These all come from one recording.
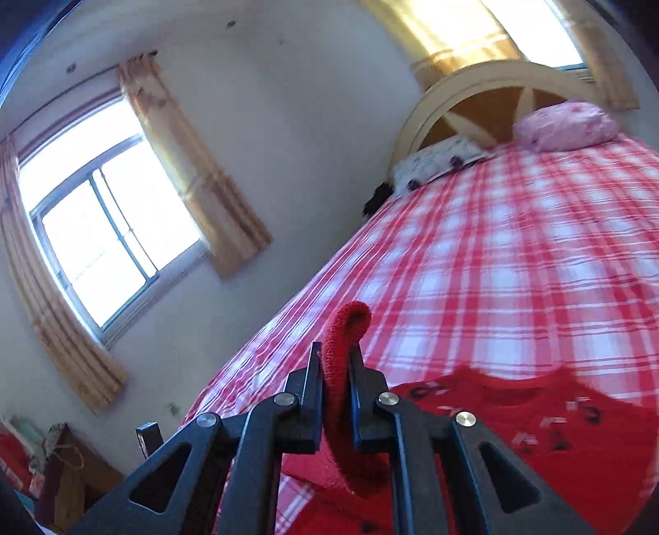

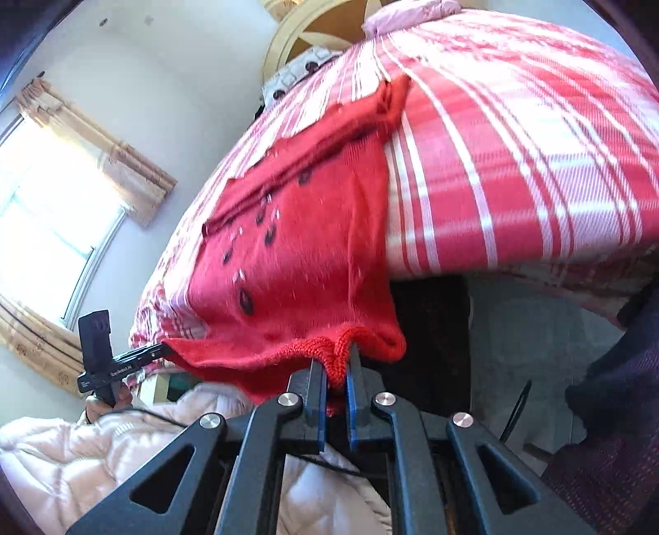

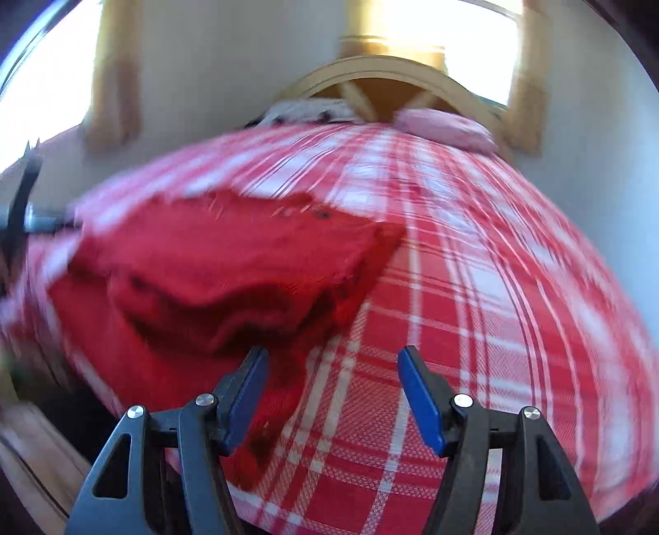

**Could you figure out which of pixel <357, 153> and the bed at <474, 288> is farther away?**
pixel <357, 153>

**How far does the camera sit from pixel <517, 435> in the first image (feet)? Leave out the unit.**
0.6

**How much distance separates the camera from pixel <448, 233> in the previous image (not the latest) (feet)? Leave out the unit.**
0.5

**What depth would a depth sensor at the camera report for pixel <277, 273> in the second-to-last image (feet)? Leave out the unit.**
0.8

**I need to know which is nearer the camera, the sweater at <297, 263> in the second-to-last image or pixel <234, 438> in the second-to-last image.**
pixel <234, 438> in the second-to-last image

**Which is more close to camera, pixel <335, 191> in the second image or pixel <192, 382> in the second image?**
pixel <335, 191> in the second image

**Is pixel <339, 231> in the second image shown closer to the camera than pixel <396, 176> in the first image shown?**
Yes

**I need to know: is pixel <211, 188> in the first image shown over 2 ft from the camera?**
Yes

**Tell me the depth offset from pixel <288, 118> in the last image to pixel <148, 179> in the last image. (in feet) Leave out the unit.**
-2.3

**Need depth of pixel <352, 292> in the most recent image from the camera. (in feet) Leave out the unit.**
0.6

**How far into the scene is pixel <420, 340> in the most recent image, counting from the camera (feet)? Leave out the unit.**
0.6

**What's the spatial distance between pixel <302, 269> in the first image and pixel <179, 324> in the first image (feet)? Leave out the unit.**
3.0

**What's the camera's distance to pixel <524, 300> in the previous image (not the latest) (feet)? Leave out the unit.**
2.0

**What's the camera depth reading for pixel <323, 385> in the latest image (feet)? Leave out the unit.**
0.5

